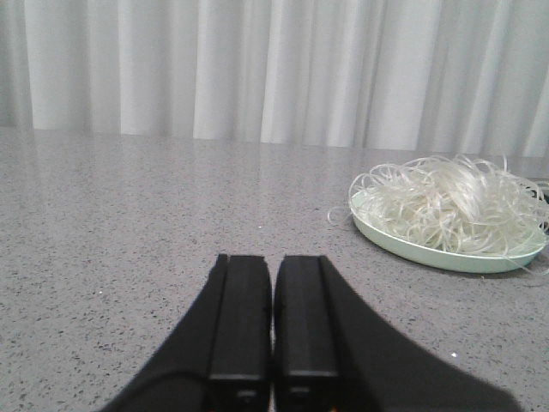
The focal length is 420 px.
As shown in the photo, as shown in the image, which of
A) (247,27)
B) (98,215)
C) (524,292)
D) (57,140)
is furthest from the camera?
(247,27)

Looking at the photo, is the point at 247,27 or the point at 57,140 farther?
the point at 247,27

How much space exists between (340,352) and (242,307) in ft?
0.076

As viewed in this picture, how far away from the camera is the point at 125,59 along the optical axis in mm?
738

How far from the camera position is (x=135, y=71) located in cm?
75.0

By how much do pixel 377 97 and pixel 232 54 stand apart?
0.288m

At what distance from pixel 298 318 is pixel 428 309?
0.250 m

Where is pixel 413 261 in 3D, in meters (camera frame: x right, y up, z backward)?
(0.122, -0.066, -0.375)

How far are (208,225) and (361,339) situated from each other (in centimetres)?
35.4

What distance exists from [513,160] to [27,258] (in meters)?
0.808

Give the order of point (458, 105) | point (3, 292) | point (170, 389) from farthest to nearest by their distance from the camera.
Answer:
point (458, 105), point (3, 292), point (170, 389)

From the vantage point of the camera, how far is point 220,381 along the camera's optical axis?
2.80 inches

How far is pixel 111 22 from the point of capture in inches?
28.76

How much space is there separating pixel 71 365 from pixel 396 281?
0.780 ft

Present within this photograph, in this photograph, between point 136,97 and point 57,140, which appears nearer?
point 57,140

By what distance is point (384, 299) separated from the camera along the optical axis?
12.45 inches

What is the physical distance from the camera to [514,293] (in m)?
0.337

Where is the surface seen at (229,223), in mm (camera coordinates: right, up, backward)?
(-47, -37, -428)

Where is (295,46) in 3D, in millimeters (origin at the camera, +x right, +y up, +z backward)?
(37, 253, -761)

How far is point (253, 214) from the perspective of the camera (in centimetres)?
45.5

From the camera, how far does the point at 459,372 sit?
6.8 cm

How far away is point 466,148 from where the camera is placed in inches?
33.01
